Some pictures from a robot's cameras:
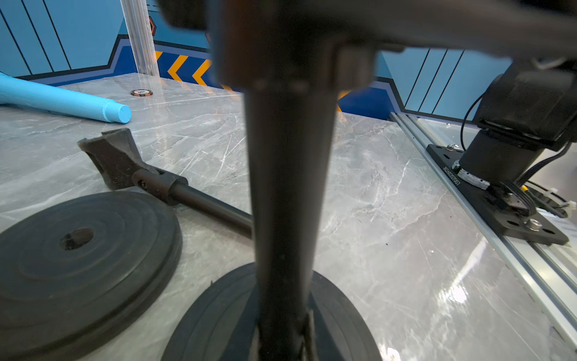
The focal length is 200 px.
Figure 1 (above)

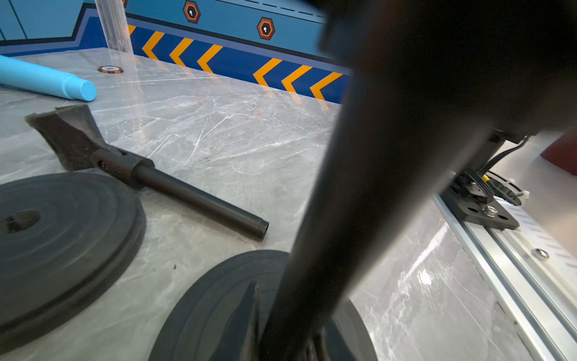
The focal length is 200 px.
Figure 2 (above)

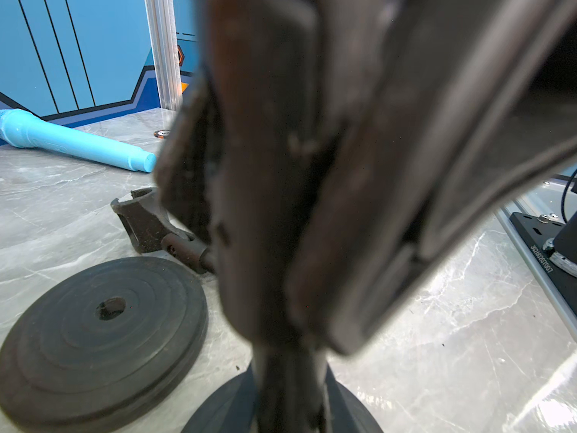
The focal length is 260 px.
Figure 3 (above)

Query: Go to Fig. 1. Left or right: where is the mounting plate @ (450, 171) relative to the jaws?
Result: The mounting plate @ (450, 171)? right.
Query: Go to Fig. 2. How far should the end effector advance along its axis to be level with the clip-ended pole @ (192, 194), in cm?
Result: Around 7.5 cm to go.
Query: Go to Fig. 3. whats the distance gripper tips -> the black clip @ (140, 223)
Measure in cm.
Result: Looks like 17.8 cm.
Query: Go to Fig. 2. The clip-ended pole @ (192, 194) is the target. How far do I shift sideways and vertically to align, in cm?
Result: 7.1 cm left and 0.4 cm up to line up with the clip-ended pole @ (192, 194).
